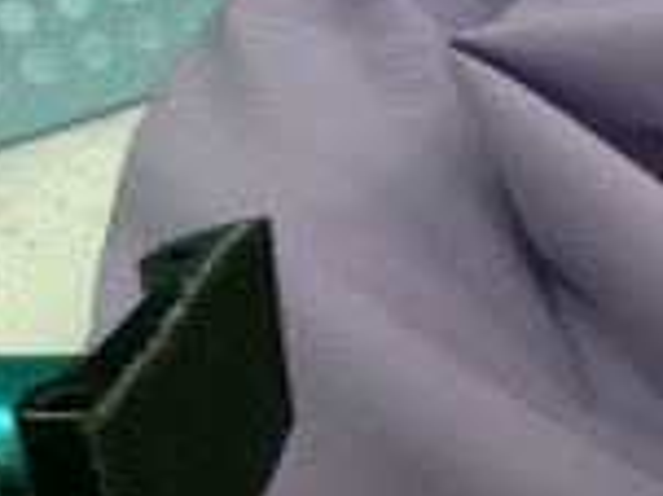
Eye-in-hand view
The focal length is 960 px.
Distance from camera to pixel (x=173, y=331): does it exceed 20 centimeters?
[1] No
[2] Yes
[1]

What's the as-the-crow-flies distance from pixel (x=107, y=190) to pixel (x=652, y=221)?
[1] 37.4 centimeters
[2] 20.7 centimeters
[2]

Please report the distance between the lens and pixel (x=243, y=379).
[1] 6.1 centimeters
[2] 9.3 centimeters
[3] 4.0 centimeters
[2]

